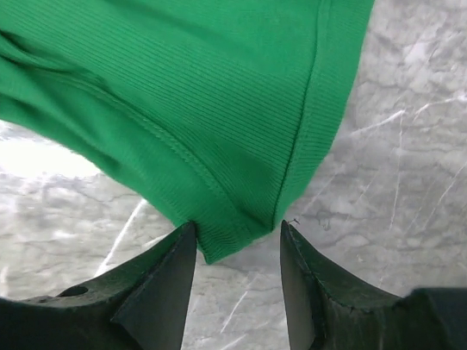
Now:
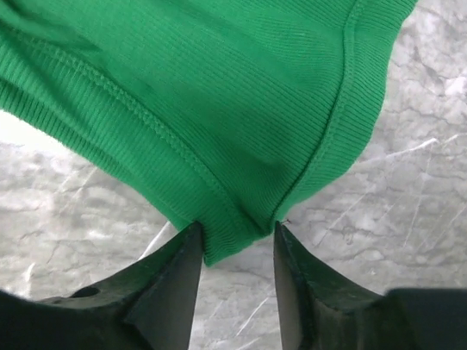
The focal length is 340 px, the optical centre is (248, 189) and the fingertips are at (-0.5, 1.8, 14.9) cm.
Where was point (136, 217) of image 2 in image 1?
[98, 215]
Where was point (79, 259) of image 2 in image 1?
[50, 260]
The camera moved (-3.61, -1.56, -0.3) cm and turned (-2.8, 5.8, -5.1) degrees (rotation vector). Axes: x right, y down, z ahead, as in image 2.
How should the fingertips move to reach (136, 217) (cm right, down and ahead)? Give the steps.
Same point in image 1: (98, 215)
Lens distortion: small
Corrected for the turn = (98, 215) rotated by (2.8, -5.8, 5.1) degrees = (54, 184)
Disparity in x = 54 − 136 = -82 px
Pixels from centre = 54 − 248 = -194 px
Depth = (focal length × move right − pixels from centre × move ahead) ÷ disparity = (340 × (-3.61) − (-194) × (-0.3)) ÷ (-82) = (-1227.4 − 58.2) ÷ (-82) = -1285.6 ÷ (-82) = 15.7 cm
Right of the camera = (x − centre x) × depth ÷ focal length = (136 − 248) × 15.7 ÷ 340 = -5.2 cm
Down from the camera = (y − centre y) × depth ÷ focal length = (217 − 189) × 15.7 ÷ 340 = 1.3 cm
Offset = (right, down, depth) − fingertips = (-5.2, 1.3, 15.7) − (-0.5, 1.8, 14.9) = (-4.7, -0.5, 0.8) cm
If I closed now, would that point be between the fingertips? maybe
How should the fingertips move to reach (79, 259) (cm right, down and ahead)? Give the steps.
Same point in image 1: (50, 260)
Lens distortion: small
Corrected for the turn = (50, 260) rotated by (2.8, -5.8, 5.1) degrees = (-3, 227)
Disparity in x = -3 − 79 = -82 px
Pixels from centre = -3 − 248 = -251 px
Depth = (focal length × move right − pixels from centre × move ahead) ÷ disparity = (340 × (-3.61) − (-251) × (-0.3)) ÷ (-82) = (-1227.4 − 75.3) ÷ (-82) = -1302.7 ÷ (-82) = 15.9 cm
Right of the camera = (x − centre x) × depth ÷ focal length = (79 − 248) × 15.9 ÷ 340 = -7.9 cm
Down from the camera = (y − centre y) × depth ÷ focal length = (259 − 189) × 15.9 ÷ 340 = 3.3 cm
Offset = (right, down, depth) − fingertips = (-7.9, 3.3, 15.9) − (-0.5, 1.8, 14.9) = (-7.4, 1.5, 1.0) cm
If I closed now, would that point be between the fingertips? no
